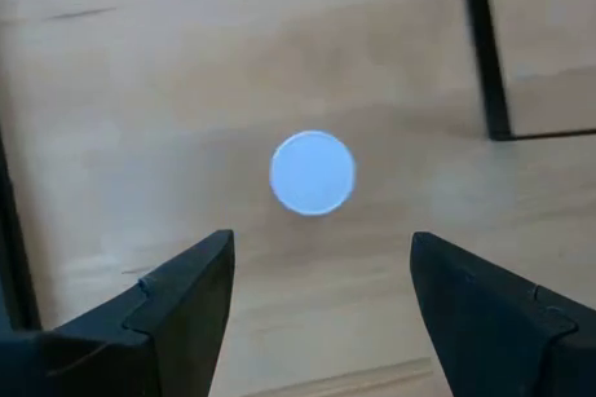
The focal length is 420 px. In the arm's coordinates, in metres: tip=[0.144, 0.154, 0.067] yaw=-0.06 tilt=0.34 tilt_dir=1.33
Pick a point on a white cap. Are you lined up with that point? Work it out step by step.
White cap: pixel (313, 164)
Going straight down, the gripper lands at: (303, 218)
Error right in the image ≈ -0.002 m
Error up in the image ≈ 0.024 m
Image right, in the arm's axes = (cos(yaw), sin(yaw)) = (cos(-0.06), sin(-0.06)) = (0.998, -0.060)
Image up, in the arm's axes = (-sin(yaw), cos(yaw)) = (0.060, 0.998)
Move = error right × image right + error up × image up = -0.002 × (0.998, -0.060) + 0.024 × (0.060, 0.998) = (-0.001, 0.024) m
Goal = tip + move = (0.144, 0.154) + (-0.001, 0.024) = (0.143, 0.178) m
Distance to move = √((-0.001)² + 0.024²) = 0.024 m
Lined up (within 0.02 m)? 0.024 ≥ 0.02, so no
